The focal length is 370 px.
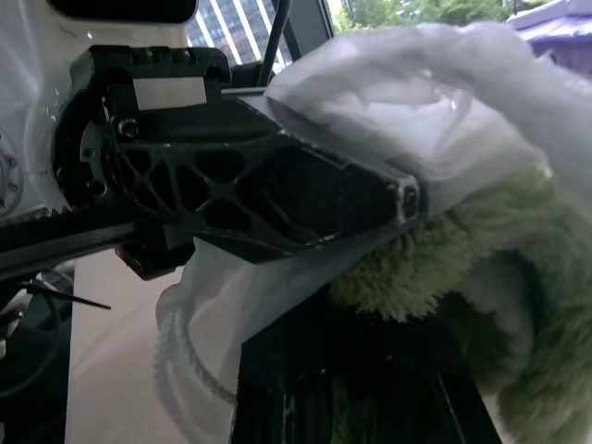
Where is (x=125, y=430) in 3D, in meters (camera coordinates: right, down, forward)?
(-0.109, 0.137, 0.236)

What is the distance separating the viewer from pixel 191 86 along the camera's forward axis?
0.100m

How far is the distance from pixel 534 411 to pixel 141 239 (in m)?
0.097

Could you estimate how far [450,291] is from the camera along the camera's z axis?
6.1 centimetres

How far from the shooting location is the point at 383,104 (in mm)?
68

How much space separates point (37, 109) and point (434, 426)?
0.134 m

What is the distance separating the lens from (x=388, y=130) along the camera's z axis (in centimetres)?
6.1

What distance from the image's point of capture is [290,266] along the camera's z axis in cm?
6.4

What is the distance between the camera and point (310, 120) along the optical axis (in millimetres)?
65

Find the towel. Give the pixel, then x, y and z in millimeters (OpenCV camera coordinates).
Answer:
(481, 268), at (31, 8, 59)

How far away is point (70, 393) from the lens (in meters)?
0.283

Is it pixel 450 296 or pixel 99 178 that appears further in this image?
pixel 99 178

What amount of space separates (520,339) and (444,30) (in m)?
0.060

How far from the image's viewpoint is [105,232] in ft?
0.311

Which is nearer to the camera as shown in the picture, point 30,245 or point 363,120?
point 363,120

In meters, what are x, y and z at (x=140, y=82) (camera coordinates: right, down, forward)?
(-0.039, -0.036, 0.093)
